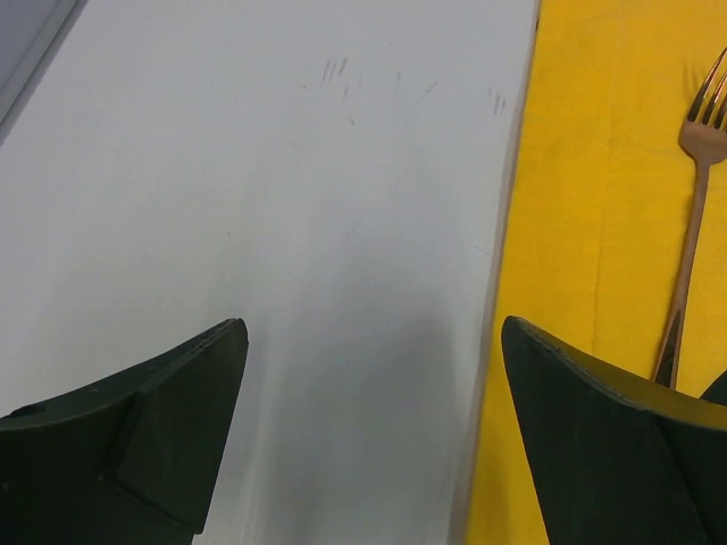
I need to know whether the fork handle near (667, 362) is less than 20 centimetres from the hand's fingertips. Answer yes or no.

yes

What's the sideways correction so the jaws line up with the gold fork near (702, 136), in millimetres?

right by 165 millimetres

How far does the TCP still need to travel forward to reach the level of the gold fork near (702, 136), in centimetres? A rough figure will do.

11 centimetres

